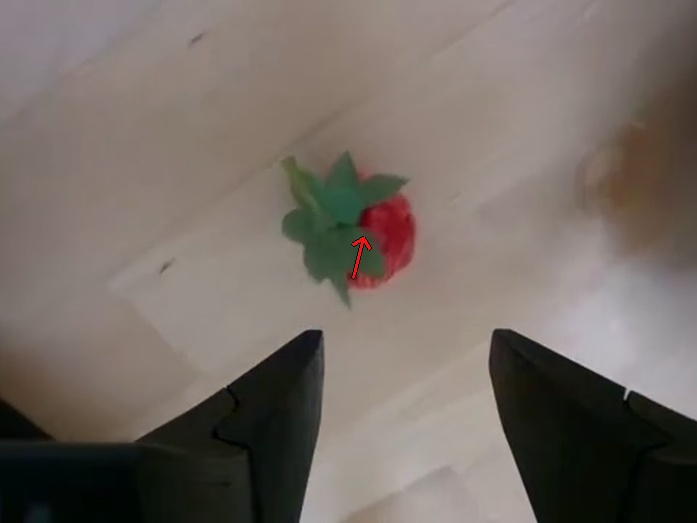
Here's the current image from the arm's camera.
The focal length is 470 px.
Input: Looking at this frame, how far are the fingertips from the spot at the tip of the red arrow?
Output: My estimate: 1.1in.
